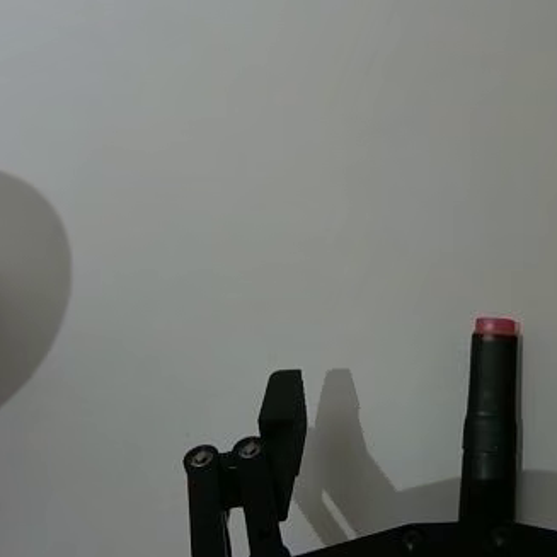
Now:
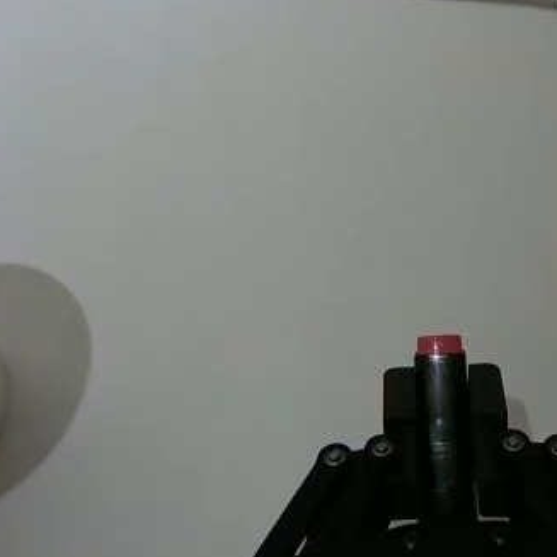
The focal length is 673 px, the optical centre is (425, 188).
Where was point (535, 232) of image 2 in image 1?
[548, 80]
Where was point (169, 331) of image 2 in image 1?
[153, 226]
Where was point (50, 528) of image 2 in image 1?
[57, 438]
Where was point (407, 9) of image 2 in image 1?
out of view
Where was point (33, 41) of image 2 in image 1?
out of view
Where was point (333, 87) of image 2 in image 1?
out of view
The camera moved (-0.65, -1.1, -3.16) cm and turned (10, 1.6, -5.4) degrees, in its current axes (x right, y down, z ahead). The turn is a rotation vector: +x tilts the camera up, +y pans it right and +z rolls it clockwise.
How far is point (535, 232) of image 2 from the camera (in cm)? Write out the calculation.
In image 1: (548, 80)
Lens distortion: small
With the camera's turn undone = (548, 80) rotated by (-10, -1.6, 5.4) degrees = (531, 209)
Shift in y = 209 - 232 = -23 px
Pixels from centre = 209 - 188 = 21 px
Depth = (focal length · move down - pixels from centre · move ahead) / shift = (673 · (-1.1) - 21 · (-3.16)) / (-23) = (-740.3 - (-66.36)) / (-23) = -673.94 / (-23) = 29.3 cm
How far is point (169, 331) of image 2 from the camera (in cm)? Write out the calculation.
In image 1: (153, 226)
Lens distortion: small
With the camera's turn undone = (153, 226) rotated by (-10, -1.6, 5.4) degrees = (116, 319)
Shift in x = 116 - 169 = -53 px
Pixels from centre = 116 - 425 = -309 px
Depth = (focal length · move right - pixels from centre · move ahead) / shift = (673 · (-0.65) - (-309) · (-3.16)) / (-53) = (-437.45 - 976.44) / (-53) = -1413.89 / (-53) = 26.7 cm
